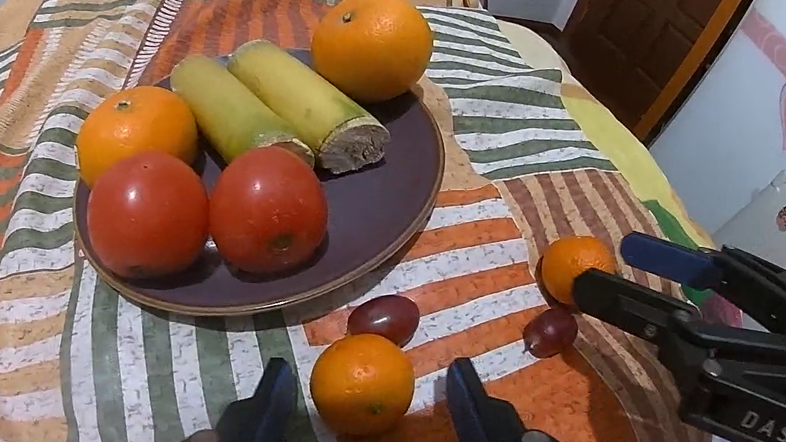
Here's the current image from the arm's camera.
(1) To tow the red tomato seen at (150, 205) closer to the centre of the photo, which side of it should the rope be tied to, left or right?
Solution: right
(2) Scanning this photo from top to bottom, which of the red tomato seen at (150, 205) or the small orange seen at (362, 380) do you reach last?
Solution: the small orange
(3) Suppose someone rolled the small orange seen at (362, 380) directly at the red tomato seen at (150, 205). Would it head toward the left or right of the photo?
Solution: left
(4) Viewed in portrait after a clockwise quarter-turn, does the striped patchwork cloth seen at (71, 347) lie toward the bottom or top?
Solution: top
